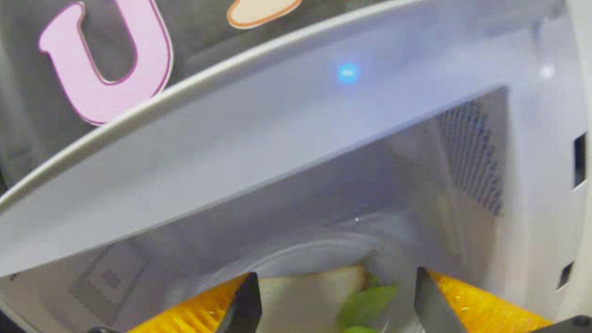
Let me know the depth of the spot at (312, 133). Answer in a sentence.
Answer: As far as I can tell, the spot at (312, 133) is 7.2 cm from the camera.
Is the spot at (395, 84) located more distant from the camera compared to the spot at (136, 278)?
Answer: No.
What's the distance between the spot at (312, 133) and the spot at (560, 127)? Answer in a sentence.
Answer: Between the spot at (312, 133) and the spot at (560, 127), the distance is 8.7 cm.
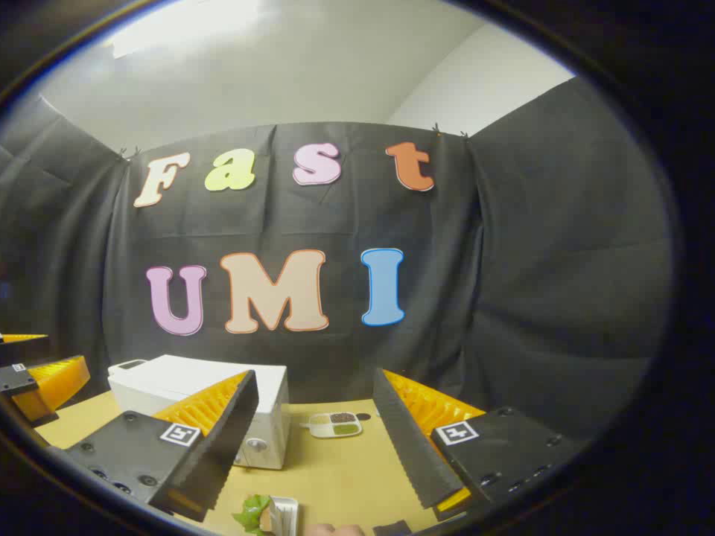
Let me know the depth of the small tray seen at (334, 424). Answer in a sentence.
Answer: As far as I can tell, the small tray seen at (334, 424) is 60.8 cm from the camera.
Is the spot at (260, 318) located more distant from the camera compared to the spot at (187, 114)?
Answer: No.
What's the distance between the spot at (260, 318) and the small tray seen at (334, 424)? Answer in a sentence.
Answer: Between the spot at (260, 318) and the small tray seen at (334, 424), the distance is 48.8 cm.
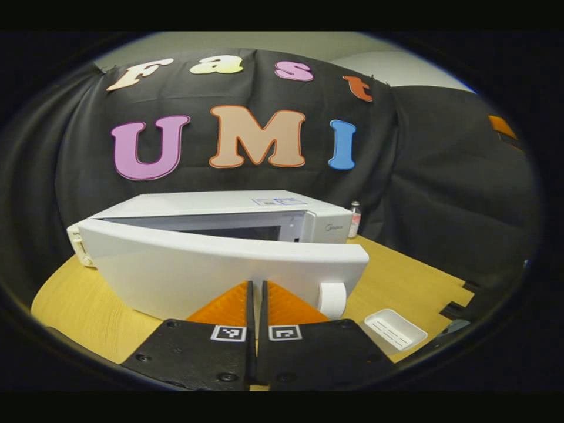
Let me know the depth of the white ribbed tray seen at (395, 329). Answer in a sentence.
Answer: As far as I can tell, the white ribbed tray seen at (395, 329) is 23.8 cm from the camera.
Is the spot at (161, 334) located more distant from the camera compared to the spot at (317, 145)?
Answer: No.
What's the distance between the spot at (312, 237) and the white ribbed tray seen at (395, 329)? Answer in a sentence.
Answer: Between the spot at (312, 237) and the white ribbed tray seen at (395, 329), the distance is 27.6 cm.
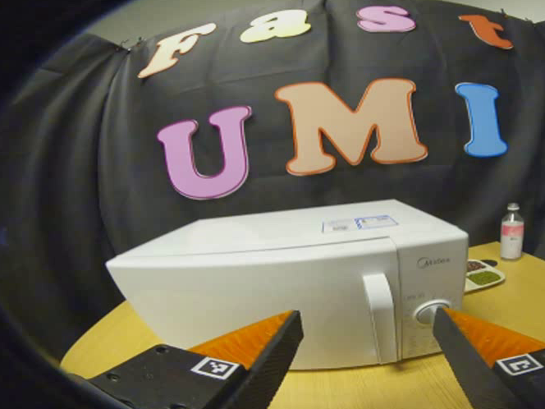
Let me know the depth of the spot at (385, 26). Answer in a sentence.
Answer: As far as I can tell, the spot at (385, 26) is 51.9 cm from the camera.
Is the white microwave seen at (264, 281) located more distant from the camera compared to the spot at (419, 36)?
Answer: No.
What's the distance between the white microwave seen at (264, 281) and the small bottle seen at (511, 231)? Answer in a sentence.
Answer: Between the white microwave seen at (264, 281) and the small bottle seen at (511, 231), the distance is 57.9 cm.
